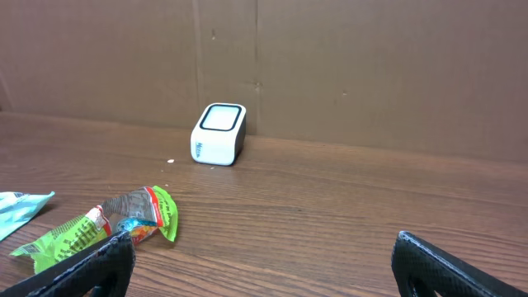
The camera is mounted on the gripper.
Distance from the fingertips to the green packet at column 140, row 213: 28.4 centimetres.
Centering the tool tip on the teal packet at column 21, row 205 calls for a sideways translation of 33.6 centimetres to the left.
The teal packet at column 21, row 205 lies ahead of the gripper tips, along the gripper axis, by 22.7 centimetres.
